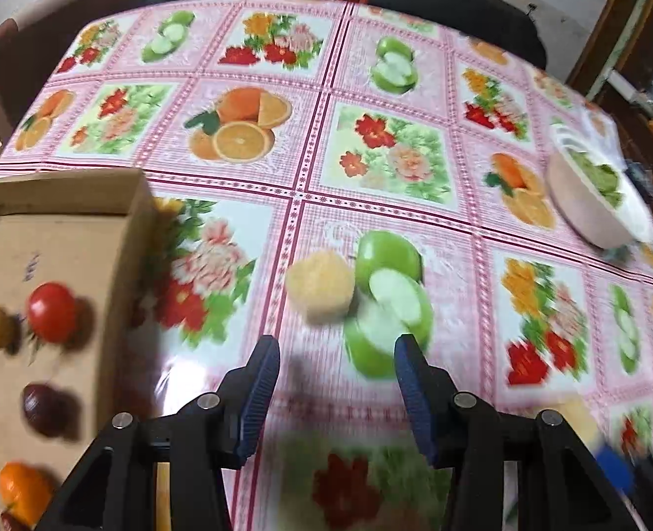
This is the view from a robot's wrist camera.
Question: Let me know the depth of the spot at pixel 397,330.
a: 27 millimeters
b: 87 millimeters
c: 156 millimeters
d: 48 millimeters
Answer: c

Question: how far behind the spot at pixel 404,417, depth-wise, is the spot at pixel 432,192?
a: 68 millimeters
b: 46 millimeters
Answer: a

Question: So how far is the spot at pixel 397,330 from the spot at pixel 364,512?
a: 146 millimeters
b: 98 millimeters
Answer: b

Question: Looking at this photo, is the spot at pixel 320,246 farther from the camera than the spot at pixel 364,512?
a: No
b: Yes
Answer: b

Question: In this picture, how far from the camera is the spot at pixel 313,362?
a: 281 millimeters
b: 143 millimeters
Answer: b

Question: Guess how far the spot at pixel 550,228 is from the lens.
a: 2186 millimeters
b: 997 millimeters
c: 455 millimeters
d: 208 millimeters
Answer: d

Question: For the log: distance between the spot at pixel 313,362 and the spot at pixel 320,246?
a: 66 millimeters
b: 109 millimeters
Answer: a

